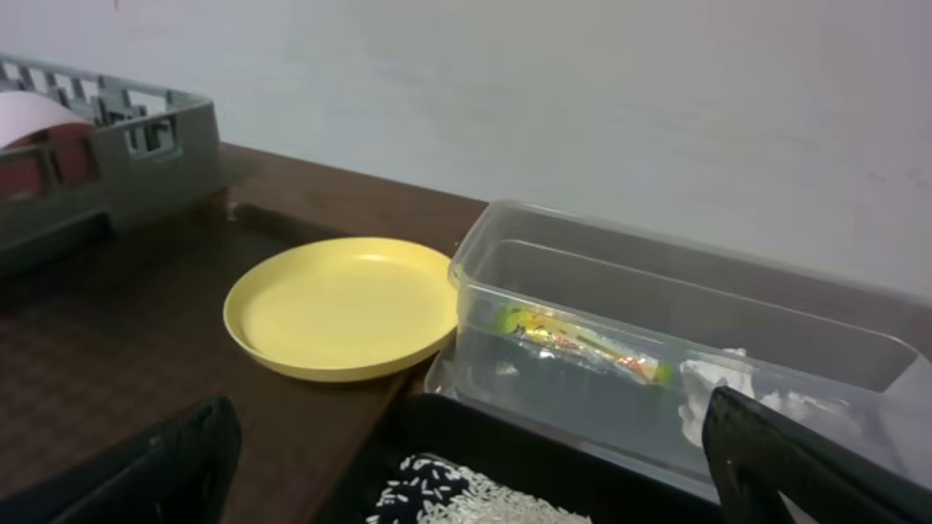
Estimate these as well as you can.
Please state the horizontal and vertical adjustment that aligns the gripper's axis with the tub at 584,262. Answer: The sideways and vertical offset from the gripper's axis to the tub at 584,262 is 9.5 cm to the right and 8.6 cm down.
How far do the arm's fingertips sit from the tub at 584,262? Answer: About 29.6 cm.
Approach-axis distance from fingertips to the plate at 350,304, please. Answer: Estimated 27.0 cm.
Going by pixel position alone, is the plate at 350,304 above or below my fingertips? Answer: In the image, the plate at 350,304 is above the fingertips.
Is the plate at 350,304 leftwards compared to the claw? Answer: Yes.
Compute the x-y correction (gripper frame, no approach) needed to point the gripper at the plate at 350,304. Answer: Move 9.5 cm to the left and 12.6 cm down.
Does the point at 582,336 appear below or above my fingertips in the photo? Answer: The point at 582,336 appears above the fingertips in the photo.
